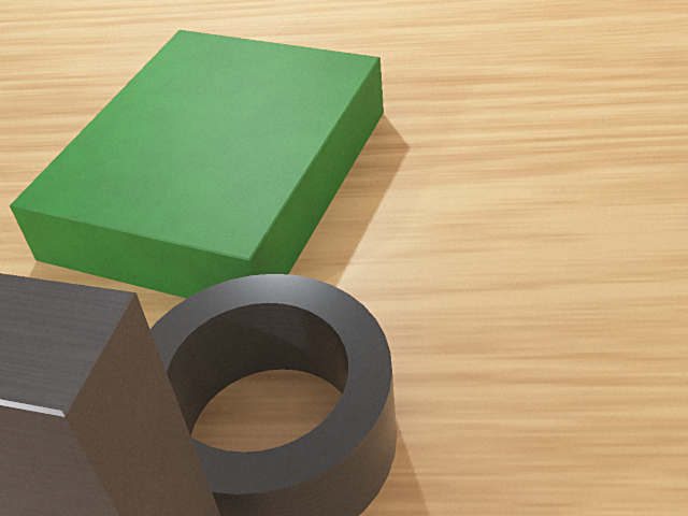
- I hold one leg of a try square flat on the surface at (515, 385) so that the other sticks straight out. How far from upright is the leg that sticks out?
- 0°
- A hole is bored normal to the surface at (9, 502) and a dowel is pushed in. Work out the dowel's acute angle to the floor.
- 0°
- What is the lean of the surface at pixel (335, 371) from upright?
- 0°
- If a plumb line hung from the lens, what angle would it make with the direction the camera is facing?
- 45°
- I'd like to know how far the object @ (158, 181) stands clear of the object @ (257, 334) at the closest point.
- 1.6 cm
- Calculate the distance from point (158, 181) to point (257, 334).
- 11.4 cm
